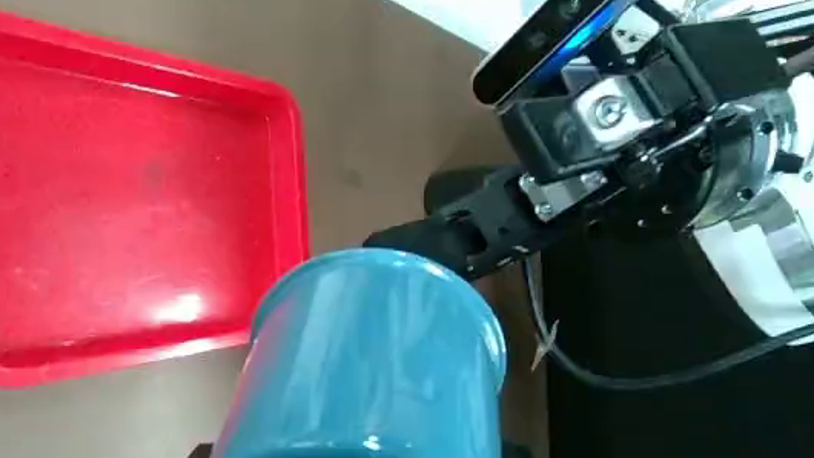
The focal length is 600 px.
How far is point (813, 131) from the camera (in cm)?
30.0
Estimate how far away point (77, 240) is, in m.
0.48
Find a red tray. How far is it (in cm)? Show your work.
Position in the image: (128, 209)
Edge pixels: (115, 44), (136, 363)
Size in pixels = √((136 − 115)² + (363 − 44)²) = 320 px
Actual size ≈ 25.5 cm
Depth = focal length × actual size ÷ size in pixels = 600 × 25.5 ÷ 320 = 47.8 cm
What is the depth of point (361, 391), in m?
0.12
